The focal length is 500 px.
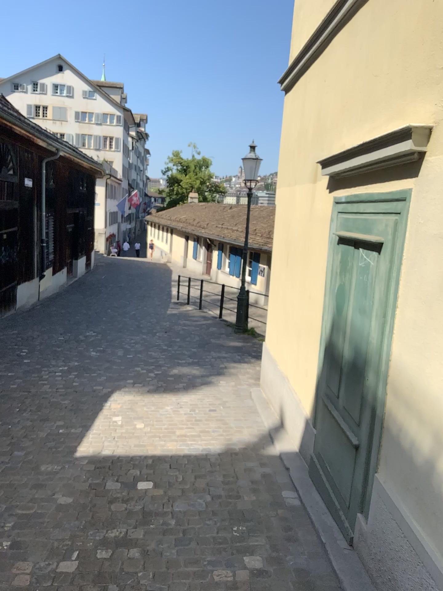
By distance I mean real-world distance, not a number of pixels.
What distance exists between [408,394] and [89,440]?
2.90 meters

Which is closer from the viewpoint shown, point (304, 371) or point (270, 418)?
point (304, 371)

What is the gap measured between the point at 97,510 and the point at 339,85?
10.5ft

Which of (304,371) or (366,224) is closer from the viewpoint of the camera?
(366,224)

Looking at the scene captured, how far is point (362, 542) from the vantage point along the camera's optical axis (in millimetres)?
2471

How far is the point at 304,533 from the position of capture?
2.79 metres

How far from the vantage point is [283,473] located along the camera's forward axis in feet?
11.9

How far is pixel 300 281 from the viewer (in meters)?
4.36

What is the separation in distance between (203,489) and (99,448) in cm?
110

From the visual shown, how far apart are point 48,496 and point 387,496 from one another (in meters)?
2.11

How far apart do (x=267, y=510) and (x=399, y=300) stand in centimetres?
164

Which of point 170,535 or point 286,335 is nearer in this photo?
point 170,535

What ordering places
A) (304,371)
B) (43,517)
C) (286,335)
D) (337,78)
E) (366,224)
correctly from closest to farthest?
(366,224)
(43,517)
(337,78)
(304,371)
(286,335)

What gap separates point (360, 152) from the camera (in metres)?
2.76

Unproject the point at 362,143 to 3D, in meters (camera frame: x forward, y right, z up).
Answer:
(2.72, 0.77, 0.82)

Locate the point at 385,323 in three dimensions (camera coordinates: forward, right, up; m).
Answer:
(2.35, 0.77, -0.14)

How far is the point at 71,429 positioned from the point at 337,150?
3.18m

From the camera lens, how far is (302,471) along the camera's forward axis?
11.9ft

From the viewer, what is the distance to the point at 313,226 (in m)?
3.97

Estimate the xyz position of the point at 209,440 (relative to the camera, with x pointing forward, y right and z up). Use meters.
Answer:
(4.25, -0.11, -1.26)

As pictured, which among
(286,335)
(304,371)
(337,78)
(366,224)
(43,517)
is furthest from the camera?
(286,335)

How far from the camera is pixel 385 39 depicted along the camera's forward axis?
2.58 m

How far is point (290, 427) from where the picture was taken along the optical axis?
13.9 ft
